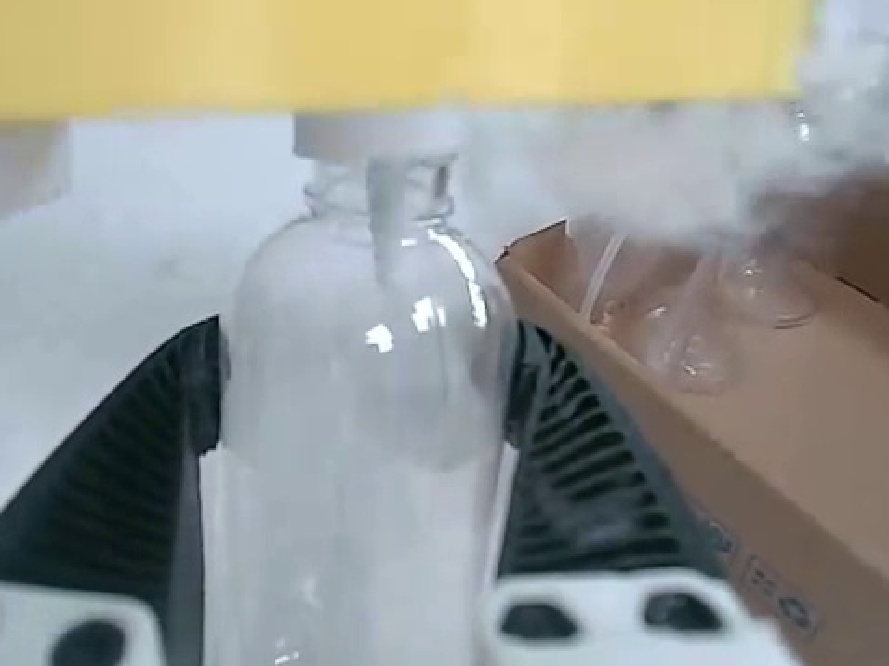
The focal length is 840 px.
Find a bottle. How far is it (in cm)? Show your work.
Location: (369, 328)
Edges: (225, 394), (502, 401)
Span in the image = √((502 - 225)² + (401 - 394)²) = 277 px
Physical span ≈ 4.2 cm
Depth = focal length · physical span / span in the image = 840 · 4.2 / 277 = 12.7 cm
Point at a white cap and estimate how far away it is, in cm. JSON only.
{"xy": [410, 133], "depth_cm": 11.4}
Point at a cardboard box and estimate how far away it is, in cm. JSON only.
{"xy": [809, 467], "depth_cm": 26.2}
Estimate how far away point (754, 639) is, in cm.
7.3
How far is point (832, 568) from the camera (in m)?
0.191
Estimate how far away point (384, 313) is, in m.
0.121
